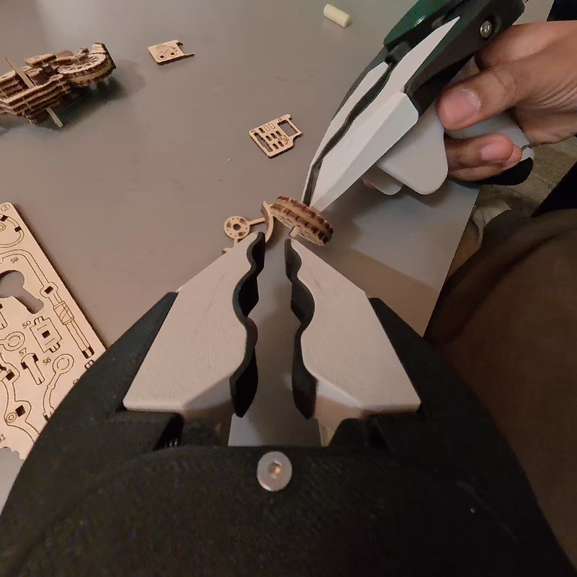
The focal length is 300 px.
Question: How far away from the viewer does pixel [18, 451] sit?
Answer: 14 centimeters

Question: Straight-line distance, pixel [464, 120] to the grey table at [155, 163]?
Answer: 19 centimeters

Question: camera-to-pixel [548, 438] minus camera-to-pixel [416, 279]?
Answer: -4 centimeters

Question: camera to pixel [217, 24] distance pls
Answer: 25 centimeters

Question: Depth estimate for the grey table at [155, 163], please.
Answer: 20 centimeters

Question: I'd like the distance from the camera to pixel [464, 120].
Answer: 14 centimeters

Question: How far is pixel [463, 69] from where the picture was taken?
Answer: 15 centimeters

